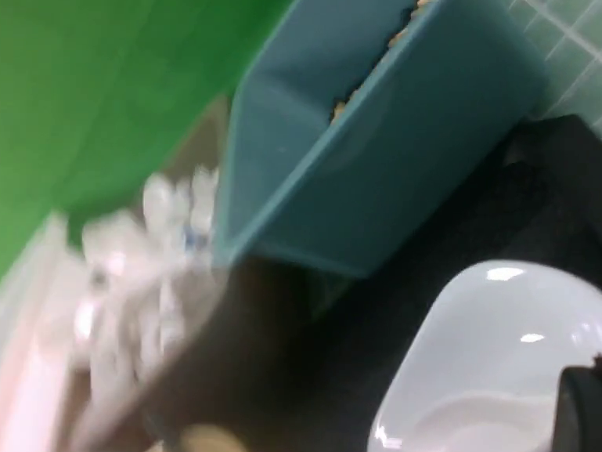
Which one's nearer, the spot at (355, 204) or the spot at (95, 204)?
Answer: the spot at (355, 204)
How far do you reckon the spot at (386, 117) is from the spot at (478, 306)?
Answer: about 10.4 centimetres
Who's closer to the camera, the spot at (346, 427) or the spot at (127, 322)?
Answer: the spot at (346, 427)
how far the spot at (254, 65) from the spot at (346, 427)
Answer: about 33.2 centimetres
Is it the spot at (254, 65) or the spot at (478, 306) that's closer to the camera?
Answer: the spot at (478, 306)
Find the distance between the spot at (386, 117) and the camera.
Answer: about 35.0 centimetres
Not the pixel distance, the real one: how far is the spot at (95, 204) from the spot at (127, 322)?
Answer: about 25.7 centimetres
